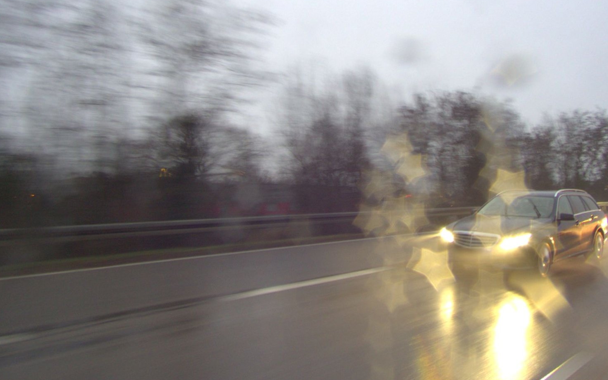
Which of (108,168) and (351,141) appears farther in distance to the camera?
(351,141)

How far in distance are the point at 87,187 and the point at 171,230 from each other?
3.28m

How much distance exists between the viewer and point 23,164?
9.86 metres

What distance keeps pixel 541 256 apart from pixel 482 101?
1994cm

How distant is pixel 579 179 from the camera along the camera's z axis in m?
35.1

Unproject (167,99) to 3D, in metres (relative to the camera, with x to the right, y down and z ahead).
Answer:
(-4.11, -2.63, 12.59)

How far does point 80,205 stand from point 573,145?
34.5 m

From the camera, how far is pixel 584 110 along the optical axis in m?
32.1

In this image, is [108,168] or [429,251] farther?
[108,168]

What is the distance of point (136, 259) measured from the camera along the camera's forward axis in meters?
8.47

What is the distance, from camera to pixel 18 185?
9855 millimetres

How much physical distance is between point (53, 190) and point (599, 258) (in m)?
13.7

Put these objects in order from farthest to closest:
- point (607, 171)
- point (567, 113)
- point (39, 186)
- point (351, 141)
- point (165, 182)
point (607, 171), point (567, 113), point (351, 141), point (165, 182), point (39, 186)

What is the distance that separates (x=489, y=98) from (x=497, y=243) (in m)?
21.5

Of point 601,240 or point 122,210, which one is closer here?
point 601,240

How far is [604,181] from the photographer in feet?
145

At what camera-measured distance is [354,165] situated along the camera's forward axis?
19268mm

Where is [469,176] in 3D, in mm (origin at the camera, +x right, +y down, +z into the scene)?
(8648, -689, 21198)

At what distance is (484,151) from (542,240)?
1978cm

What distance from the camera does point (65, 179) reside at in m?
10.4

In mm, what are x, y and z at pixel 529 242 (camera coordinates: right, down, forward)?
(3755, 850, 6738)

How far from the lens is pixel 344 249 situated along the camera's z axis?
990cm

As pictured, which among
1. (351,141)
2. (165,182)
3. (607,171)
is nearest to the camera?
(165,182)
